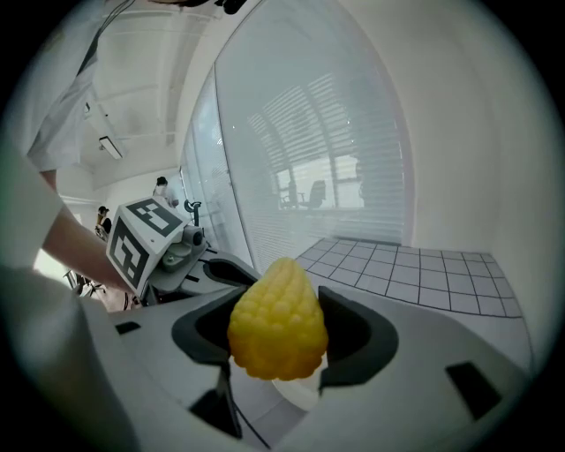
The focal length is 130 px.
Guess how far pixel (x=185, y=207) is from the lens. [cm] Roughly is fine. Don't use digits.
=> one hundred thirty-eight centimetres
Pixel (x=397, y=174) further away than the cob near (x=278, y=320)? True or false? Not visible? Then just say none.
=> true
What's the camera depth reading for pixel (x=351, y=154), in cm? Roughly is fine. Don't use digits.
=> thirty-seven centimetres
